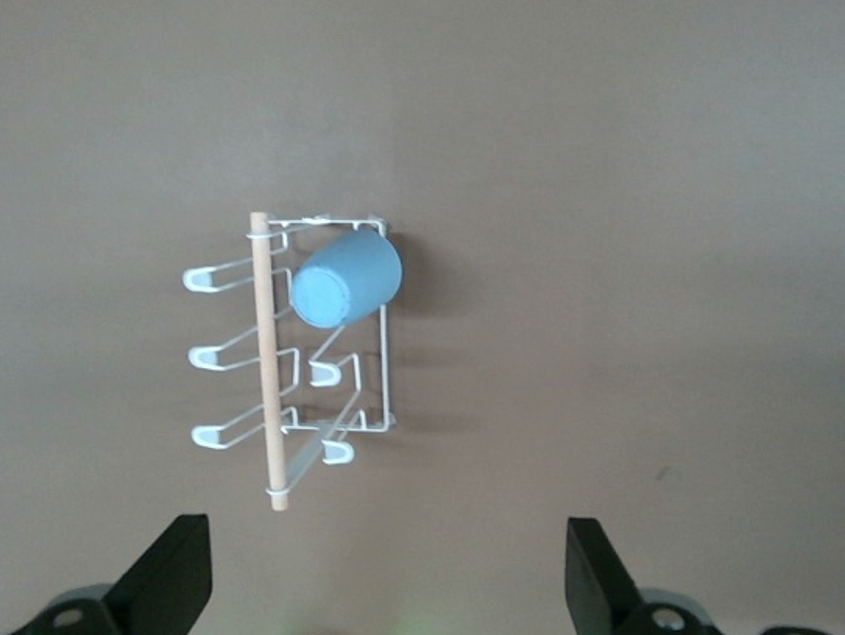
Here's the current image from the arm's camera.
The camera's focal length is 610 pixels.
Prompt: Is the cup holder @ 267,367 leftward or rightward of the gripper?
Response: left

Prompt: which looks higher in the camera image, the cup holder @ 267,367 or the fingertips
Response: the cup holder @ 267,367

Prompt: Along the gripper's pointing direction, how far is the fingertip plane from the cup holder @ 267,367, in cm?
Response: 32.7

